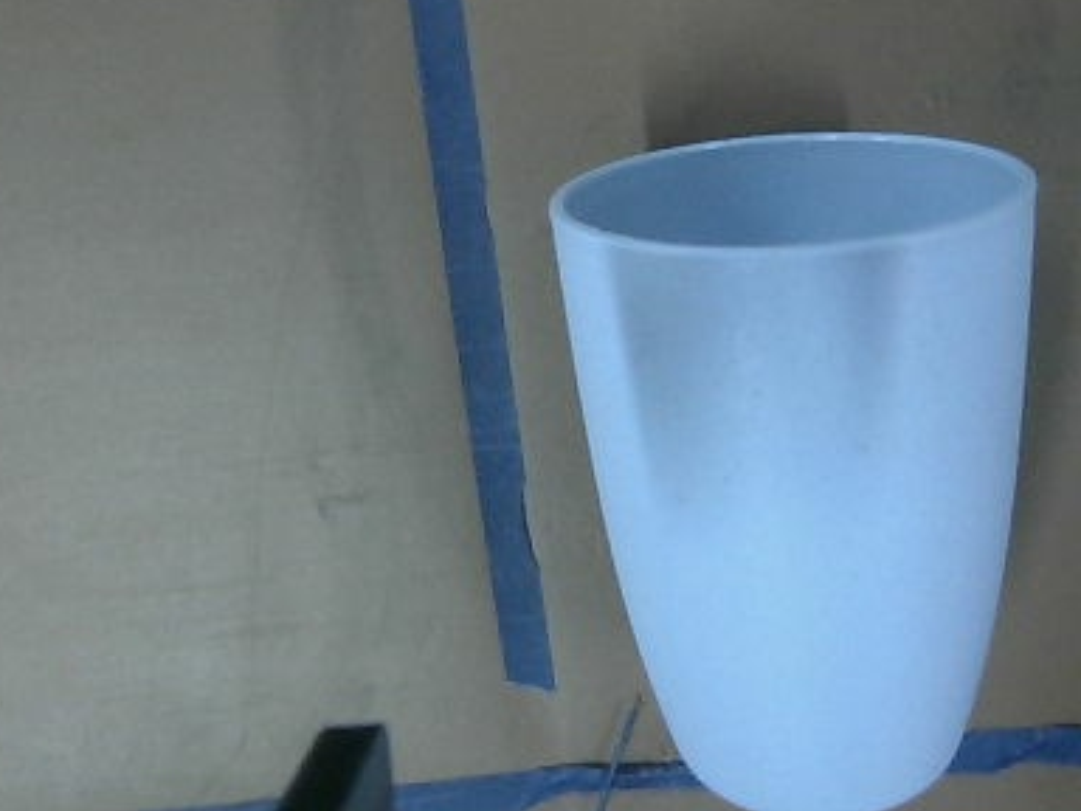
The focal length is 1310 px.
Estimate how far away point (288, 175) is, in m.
0.251
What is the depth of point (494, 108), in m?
0.250
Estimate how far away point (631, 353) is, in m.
0.197
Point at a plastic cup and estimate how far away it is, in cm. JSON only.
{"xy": [800, 308], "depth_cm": 18.4}
